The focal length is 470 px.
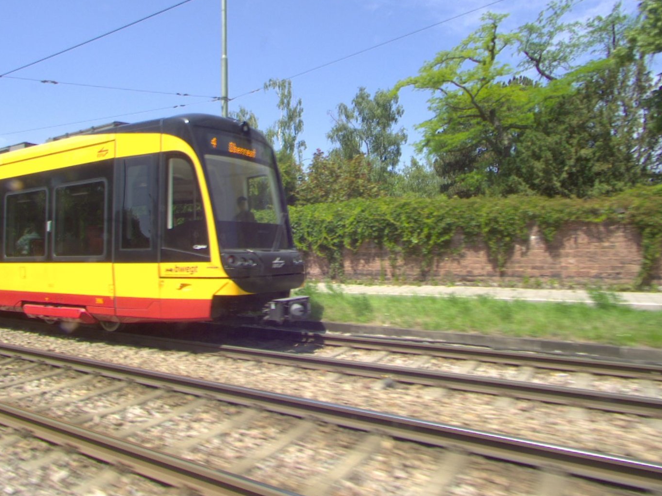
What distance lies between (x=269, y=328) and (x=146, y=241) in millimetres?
2634

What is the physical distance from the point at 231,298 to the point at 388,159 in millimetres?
29496

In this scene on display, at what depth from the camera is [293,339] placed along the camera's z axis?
8.02 metres

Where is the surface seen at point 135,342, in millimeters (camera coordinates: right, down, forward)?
(-3256, 1516, 7684)

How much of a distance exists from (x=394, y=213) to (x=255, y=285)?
9.46 meters

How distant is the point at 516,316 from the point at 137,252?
20.2 feet

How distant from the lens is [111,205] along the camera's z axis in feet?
37.0

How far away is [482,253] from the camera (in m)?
14.3

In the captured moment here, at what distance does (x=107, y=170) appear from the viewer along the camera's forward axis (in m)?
7.43

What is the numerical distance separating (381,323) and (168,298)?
358cm

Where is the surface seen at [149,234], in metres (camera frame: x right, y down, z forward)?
(-2.76, -0.21, 7.07)

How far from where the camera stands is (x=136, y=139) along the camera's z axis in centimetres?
710

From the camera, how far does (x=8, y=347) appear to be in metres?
7.02

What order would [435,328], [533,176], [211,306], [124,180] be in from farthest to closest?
[533,176]
[435,328]
[124,180]
[211,306]

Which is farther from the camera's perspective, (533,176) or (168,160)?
(533,176)

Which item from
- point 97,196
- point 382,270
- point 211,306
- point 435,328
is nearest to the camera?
point 211,306

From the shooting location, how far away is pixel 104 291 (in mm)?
7413

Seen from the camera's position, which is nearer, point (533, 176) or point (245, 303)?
point (245, 303)

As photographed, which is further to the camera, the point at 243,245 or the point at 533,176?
the point at 533,176

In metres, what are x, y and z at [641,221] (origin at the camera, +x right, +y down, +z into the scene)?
(7.78, -0.65, 12.37)

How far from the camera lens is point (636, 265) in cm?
1261

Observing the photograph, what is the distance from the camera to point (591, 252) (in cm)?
1305

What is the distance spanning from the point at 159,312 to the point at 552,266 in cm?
1088
